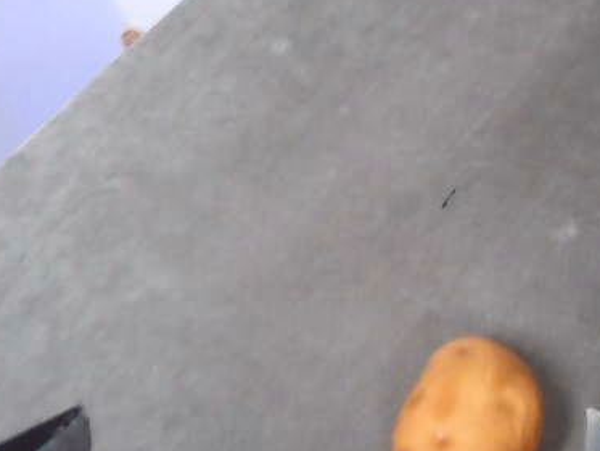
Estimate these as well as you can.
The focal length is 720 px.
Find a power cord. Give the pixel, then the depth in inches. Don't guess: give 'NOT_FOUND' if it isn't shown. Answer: NOT_FOUND
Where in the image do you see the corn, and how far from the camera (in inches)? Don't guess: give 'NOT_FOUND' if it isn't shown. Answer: NOT_FOUND
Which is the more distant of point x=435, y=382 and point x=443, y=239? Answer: point x=443, y=239
